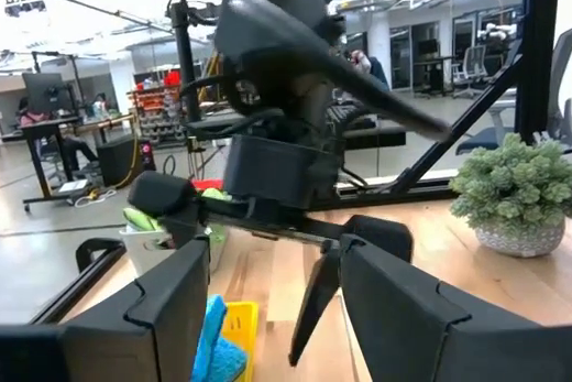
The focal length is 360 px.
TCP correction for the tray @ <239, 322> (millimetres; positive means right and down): (-16, +188)
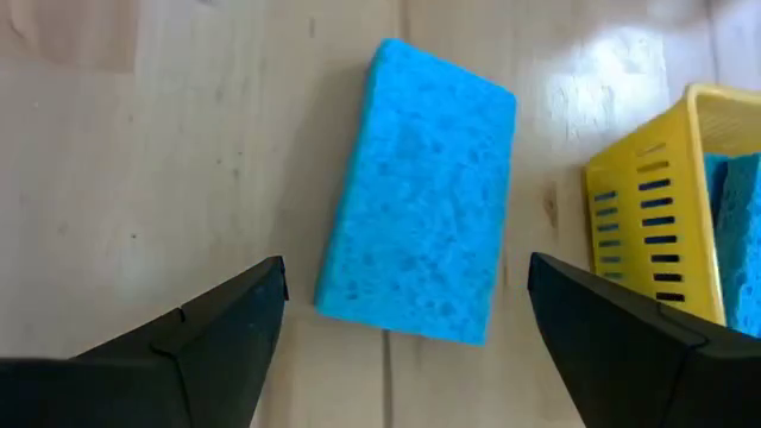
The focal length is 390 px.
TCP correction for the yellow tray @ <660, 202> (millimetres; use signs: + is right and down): (+97, -7)
